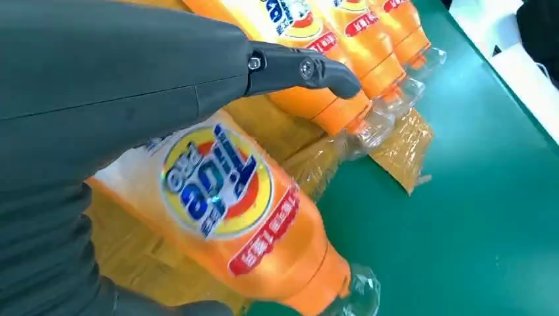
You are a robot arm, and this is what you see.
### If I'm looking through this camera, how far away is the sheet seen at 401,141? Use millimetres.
about 367 millimetres

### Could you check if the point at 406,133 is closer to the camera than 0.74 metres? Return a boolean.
true

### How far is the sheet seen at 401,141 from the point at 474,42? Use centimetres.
about 48.1 centimetres

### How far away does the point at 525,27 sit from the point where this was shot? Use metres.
about 0.885 metres

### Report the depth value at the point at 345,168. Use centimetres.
about 31.0 centimetres

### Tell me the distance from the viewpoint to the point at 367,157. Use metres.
about 0.333 metres

